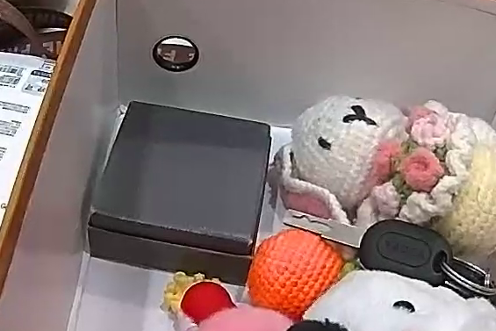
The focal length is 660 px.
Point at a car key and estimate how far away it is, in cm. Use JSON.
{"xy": [406, 247], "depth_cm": 25.0}
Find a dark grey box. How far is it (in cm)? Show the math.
Position in the image: (187, 183)
Edge pixels: (96, 176), (262, 206)
Span in pixels = sqrt((262 - 96)**2 + (206 - 176)**2) = 169 px
Physical span ~ 7.3 cm
Depth = focal length * physical span / span in pixels = 660 * 7.3 / 169 = 28.5 cm
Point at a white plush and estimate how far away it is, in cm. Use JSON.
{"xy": [415, 328], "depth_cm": 19.2}
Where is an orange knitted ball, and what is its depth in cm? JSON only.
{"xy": [297, 271], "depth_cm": 25.9}
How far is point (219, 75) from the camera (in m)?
0.328
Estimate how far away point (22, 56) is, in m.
0.337
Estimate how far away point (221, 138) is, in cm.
30.3
